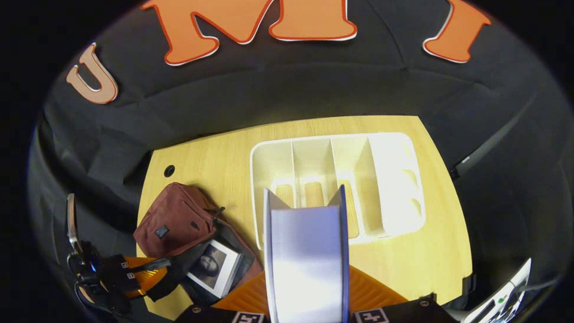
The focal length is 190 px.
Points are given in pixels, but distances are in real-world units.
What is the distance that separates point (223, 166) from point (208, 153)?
3.78 inches

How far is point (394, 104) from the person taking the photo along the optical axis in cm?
52.1

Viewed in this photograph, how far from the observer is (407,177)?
1.109 feet

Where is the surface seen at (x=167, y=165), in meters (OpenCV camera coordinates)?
(-0.468, 0.003, 0.642)

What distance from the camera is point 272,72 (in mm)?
372

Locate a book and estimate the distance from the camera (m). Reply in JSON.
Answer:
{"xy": [308, 287], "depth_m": 0.067}

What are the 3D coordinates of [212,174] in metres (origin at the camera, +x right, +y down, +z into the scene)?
(-0.244, 0.043, 0.589)

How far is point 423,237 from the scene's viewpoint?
385mm

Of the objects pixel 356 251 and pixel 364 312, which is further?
pixel 356 251

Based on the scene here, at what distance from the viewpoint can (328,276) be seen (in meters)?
0.069

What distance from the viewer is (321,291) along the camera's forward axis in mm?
65

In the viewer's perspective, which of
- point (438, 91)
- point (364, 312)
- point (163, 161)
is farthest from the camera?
point (163, 161)

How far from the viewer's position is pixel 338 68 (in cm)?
36.1

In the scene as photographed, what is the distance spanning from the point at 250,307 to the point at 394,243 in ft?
1.529

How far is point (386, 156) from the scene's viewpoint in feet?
1.182

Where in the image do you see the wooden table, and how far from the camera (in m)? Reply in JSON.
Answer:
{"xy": [432, 251], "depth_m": 0.354}

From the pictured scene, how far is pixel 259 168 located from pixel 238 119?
0.244m

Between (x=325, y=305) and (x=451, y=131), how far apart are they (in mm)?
908

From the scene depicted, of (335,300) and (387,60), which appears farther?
(387,60)
